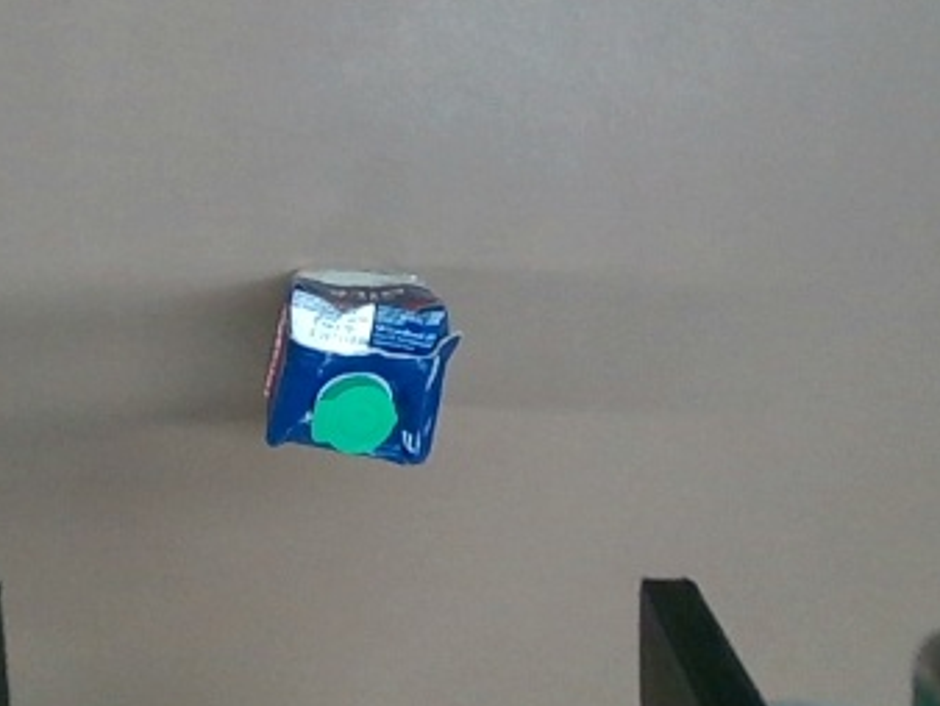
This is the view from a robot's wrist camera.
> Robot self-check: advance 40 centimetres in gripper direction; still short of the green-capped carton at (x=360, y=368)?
no
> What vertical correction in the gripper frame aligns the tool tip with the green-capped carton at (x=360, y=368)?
3.6 centimetres down
